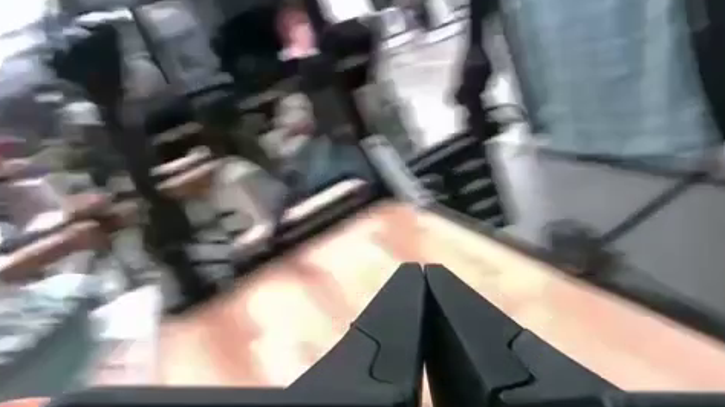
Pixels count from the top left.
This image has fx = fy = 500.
The straight-line distance between the person @ <595, 31> and the spot at pixel <276, 381> is 9.0 feet.
The depth at the spot at pixel <276, 381> is 1.9 feet.
The person @ <595, 31> has a depth from the camera of 8.6 feet.
The spot at pixel <646, 227> lies at roughly 6.7 feet from the camera.
The estimated distance from the spot at pixel <646, 227> to the spot at pixel <425, 354> is 7.5 feet.
